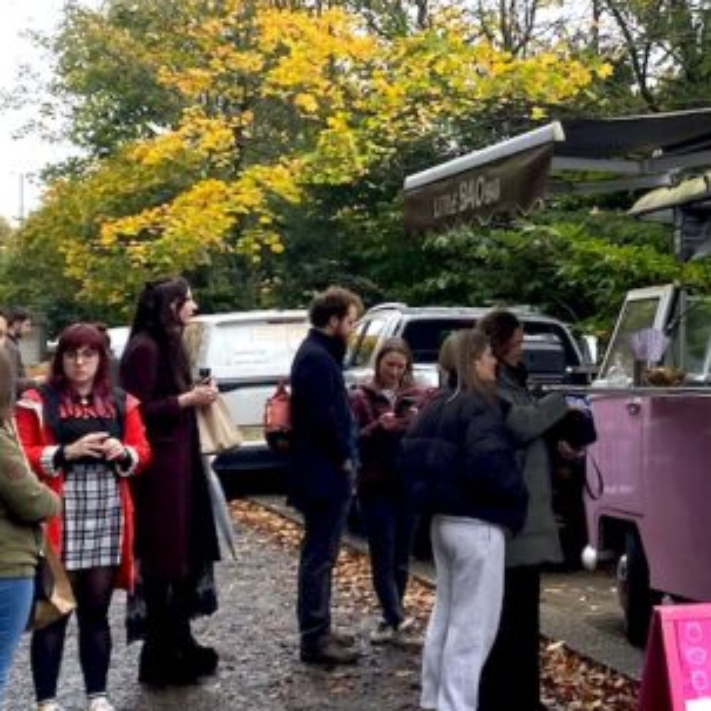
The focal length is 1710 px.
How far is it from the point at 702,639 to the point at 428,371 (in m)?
8.84

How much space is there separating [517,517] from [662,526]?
201 cm

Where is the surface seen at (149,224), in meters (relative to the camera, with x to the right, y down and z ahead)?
(-3.41, -2.20, 29.10)

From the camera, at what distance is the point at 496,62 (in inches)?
652

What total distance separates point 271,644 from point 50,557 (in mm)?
2899

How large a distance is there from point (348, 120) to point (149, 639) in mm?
11443

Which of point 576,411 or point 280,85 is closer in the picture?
point 576,411

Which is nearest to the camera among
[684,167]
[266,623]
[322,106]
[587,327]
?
[684,167]

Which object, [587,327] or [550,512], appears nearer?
[550,512]

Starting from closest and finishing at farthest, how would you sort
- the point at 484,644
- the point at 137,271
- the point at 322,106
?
the point at 484,644 < the point at 322,106 < the point at 137,271

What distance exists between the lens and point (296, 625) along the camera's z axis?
10466mm

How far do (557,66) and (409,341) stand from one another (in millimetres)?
3637

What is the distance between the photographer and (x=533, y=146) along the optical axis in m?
7.11

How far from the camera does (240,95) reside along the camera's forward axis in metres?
28.6

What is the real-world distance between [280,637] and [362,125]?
10355mm

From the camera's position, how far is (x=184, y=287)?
8253 millimetres

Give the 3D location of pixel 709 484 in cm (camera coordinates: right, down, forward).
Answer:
(169, 62, 809)

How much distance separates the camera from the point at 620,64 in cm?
1774

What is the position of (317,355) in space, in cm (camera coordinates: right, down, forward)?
(-19, 0, 886)

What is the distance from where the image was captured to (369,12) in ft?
71.5

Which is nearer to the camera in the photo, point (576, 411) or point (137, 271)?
point (576, 411)

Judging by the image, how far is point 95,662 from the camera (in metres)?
7.45

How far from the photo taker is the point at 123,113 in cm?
4435
